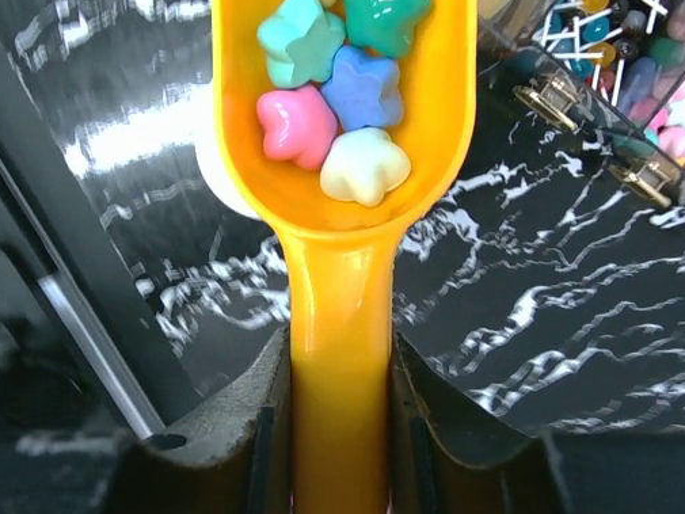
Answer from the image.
estimated 3D distance, pixel (x=490, y=182) to pixel (x=12, y=263) (mm) = 295
deeper of pixel (x=567, y=388) and pixel (x=490, y=182) = pixel (x=567, y=388)
farther target (pixel (x=265, y=111), pixel (x=579, y=8)) = pixel (x=579, y=8)
